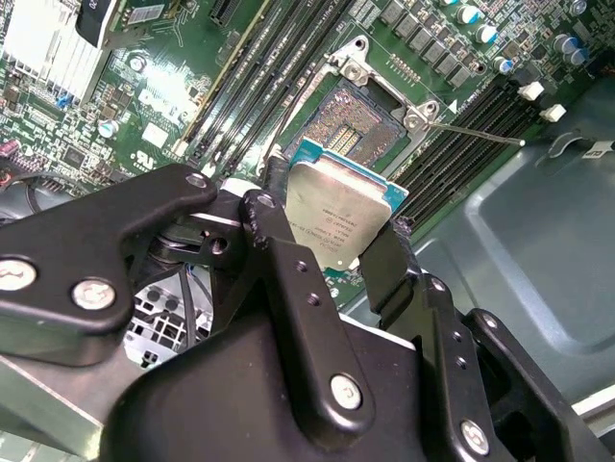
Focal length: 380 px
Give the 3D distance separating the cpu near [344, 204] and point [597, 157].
14.7 cm

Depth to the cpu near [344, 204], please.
14.4 cm

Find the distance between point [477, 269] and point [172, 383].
20.0 cm

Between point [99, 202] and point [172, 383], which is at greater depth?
point [99, 202]

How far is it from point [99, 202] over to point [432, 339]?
8.1 cm

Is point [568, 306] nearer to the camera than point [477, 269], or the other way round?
point [568, 306]

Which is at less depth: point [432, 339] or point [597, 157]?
point [432, 339]

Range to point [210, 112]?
22.5 cm

